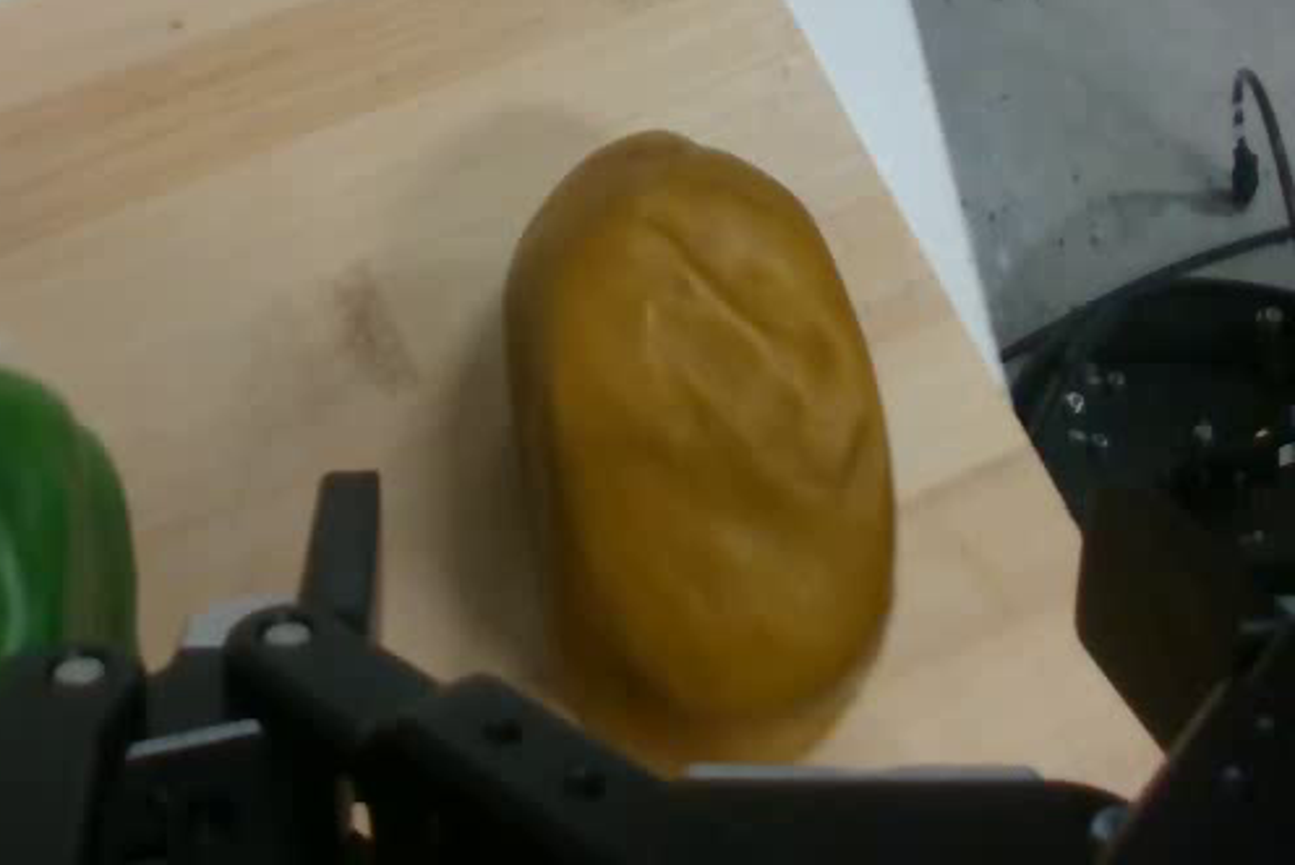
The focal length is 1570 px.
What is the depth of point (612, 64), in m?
0.28
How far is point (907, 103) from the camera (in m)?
0.30
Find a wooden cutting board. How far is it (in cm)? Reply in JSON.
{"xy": [218, 184], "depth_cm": 26.9}
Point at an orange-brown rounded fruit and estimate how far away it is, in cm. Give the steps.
Location: (695, 388)
Edge pixels: (528, 476), (881, 418)
Size in pixels = sqrt((881 - 528)^2 + (476 - 418)^2) = 358 px
True size: about 4.8 cm
Distance = focal length * true size / size in pixels = 1570 * 4.8 / 358 = 21.1 cm
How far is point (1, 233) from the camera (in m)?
0.26
